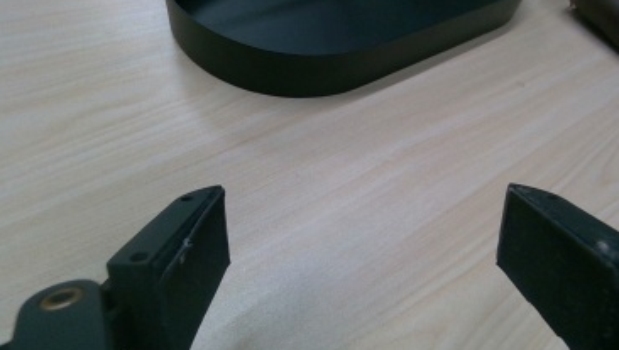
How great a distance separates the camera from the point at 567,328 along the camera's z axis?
71 millimetres

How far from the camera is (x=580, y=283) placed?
6.7 centimetres

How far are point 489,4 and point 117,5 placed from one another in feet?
0.79

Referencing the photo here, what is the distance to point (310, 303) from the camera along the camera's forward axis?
5.71 inches

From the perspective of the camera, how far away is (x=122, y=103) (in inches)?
7.49

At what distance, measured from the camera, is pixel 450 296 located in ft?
0.50

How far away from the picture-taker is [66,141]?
0.17 m

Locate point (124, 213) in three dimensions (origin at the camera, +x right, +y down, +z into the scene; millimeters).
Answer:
(-78, 16, 158)

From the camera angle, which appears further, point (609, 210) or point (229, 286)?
point (609, 210)

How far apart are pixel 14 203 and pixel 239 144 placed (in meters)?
0.10

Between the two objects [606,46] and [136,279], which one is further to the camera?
[606,46]

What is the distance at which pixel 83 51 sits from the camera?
208 mm

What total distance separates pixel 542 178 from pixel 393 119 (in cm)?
8.8

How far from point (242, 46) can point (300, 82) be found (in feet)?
0.11

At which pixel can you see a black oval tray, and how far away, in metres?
(325, 60), 0.189 metres

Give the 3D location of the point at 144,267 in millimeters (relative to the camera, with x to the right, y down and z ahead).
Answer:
(-28, 16, 64)

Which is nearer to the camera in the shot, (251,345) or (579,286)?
(579,286)

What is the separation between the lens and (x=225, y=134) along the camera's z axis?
7.38 inches
